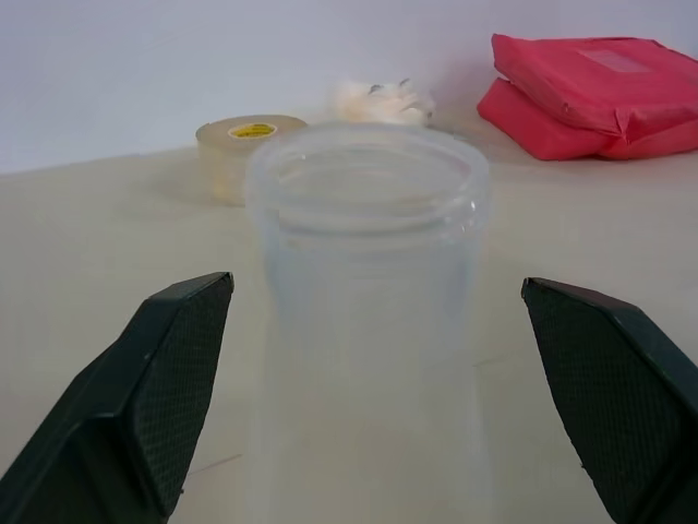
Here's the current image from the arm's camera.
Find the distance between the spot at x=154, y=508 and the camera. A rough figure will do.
~0.06 m
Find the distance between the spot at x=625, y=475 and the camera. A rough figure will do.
~0.07 m
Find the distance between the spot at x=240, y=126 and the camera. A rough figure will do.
~0.39 m
